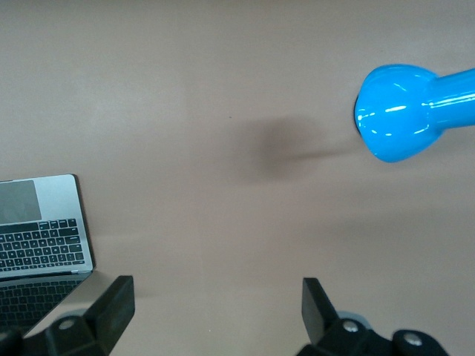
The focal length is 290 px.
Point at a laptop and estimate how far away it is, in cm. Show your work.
Location: (47, 259)
Opposite edges: (47, 176), (47, 314)
Apparent size = 314 - 176 = 138 px
Actual size ≈ 26.4 cm
Distance = focal length × actual size / apparent size = 290 × 26.4 / 138 = 55.5 cm
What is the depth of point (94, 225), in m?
0.601
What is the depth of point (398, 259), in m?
0.601
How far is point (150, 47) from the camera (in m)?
0.543
